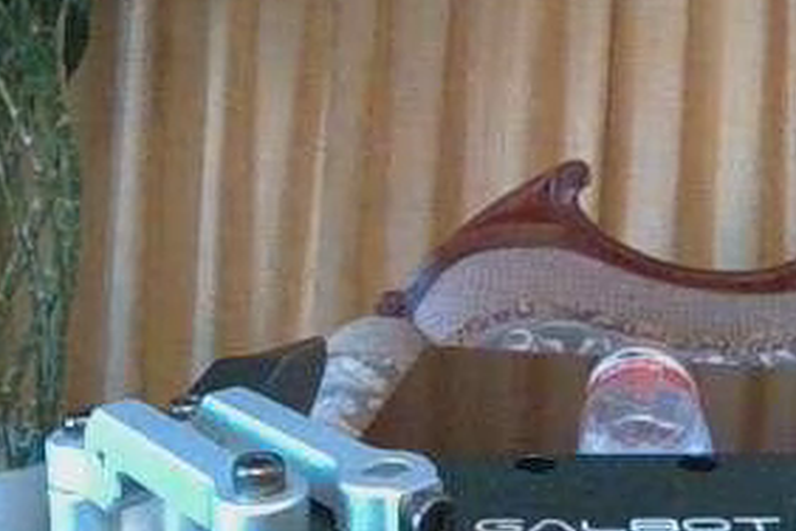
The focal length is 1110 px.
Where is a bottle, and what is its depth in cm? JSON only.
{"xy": [639, 410], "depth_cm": 54.9}
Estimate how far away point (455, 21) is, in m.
2.574
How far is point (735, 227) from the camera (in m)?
2.561
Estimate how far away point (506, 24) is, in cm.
256.5
